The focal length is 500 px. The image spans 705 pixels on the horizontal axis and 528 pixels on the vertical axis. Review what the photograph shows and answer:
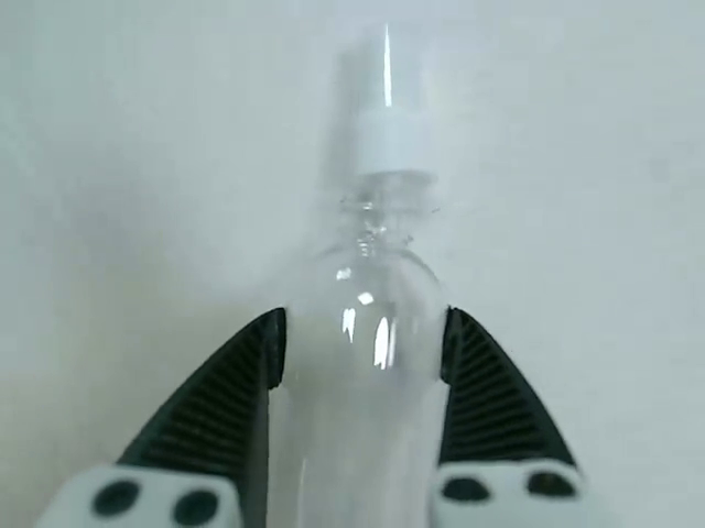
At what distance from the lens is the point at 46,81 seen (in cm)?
15.6

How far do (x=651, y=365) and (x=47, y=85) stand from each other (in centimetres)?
19.4

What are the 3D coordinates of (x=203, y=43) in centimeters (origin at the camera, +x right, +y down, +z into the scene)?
(-4.8, -6.7, 15.1)

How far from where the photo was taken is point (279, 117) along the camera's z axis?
14.7cm

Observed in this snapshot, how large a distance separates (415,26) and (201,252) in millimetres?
90

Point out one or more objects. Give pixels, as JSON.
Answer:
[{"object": "clear bottle", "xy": [362, 275]}]

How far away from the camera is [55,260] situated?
155 mm

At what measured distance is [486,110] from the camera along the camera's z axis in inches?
5.43

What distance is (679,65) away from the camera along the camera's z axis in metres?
0.131

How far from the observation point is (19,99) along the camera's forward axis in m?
0.157

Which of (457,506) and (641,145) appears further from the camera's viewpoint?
(641,145)

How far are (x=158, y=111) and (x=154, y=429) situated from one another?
10.2 cm

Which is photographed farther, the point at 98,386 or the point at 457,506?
the point at 98,386

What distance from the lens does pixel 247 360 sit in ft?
0.370

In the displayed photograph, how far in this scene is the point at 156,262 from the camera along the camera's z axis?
0.151m

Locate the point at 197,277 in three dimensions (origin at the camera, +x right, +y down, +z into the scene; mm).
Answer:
(-49, 4, 150)

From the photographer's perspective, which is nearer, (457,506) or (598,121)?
(457,506)
